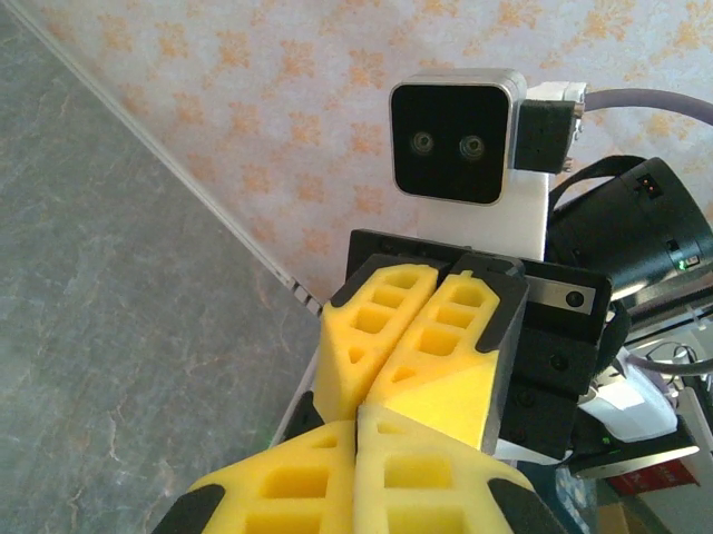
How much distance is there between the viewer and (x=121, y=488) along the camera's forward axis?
39.4 centimetres

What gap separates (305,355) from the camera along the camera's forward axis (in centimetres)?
64.6

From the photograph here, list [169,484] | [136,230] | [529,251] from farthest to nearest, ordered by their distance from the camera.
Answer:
1. [136,230]
2. [169,484]
3. [529,251]

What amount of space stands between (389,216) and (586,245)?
18.86 inches

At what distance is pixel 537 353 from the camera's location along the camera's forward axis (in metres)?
0.159

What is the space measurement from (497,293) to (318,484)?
8.8 centimetres

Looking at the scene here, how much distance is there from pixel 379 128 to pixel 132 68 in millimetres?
390

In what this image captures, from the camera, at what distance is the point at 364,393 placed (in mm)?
105

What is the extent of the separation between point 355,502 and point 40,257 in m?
0.500

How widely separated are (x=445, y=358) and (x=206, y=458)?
0.435 meters

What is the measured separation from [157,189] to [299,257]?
0.843ft

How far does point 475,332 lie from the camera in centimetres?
11.9

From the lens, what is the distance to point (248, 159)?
68.8 centimetres

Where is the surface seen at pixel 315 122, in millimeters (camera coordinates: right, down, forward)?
(-51, -209, 630)

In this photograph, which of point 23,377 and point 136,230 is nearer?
point 23,377

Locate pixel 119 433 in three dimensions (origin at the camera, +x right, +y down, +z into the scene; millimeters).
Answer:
(-221, 158, 415)

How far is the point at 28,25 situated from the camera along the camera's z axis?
1.880 feet

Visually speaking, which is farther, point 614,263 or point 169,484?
point 169,484

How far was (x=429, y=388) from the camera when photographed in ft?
0.342

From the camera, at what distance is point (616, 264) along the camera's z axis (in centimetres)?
20.2

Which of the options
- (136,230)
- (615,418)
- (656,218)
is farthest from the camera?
(136,230)

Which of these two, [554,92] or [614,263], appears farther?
[614,263]

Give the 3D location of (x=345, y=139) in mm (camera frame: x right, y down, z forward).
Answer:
(-7, -186, 632)
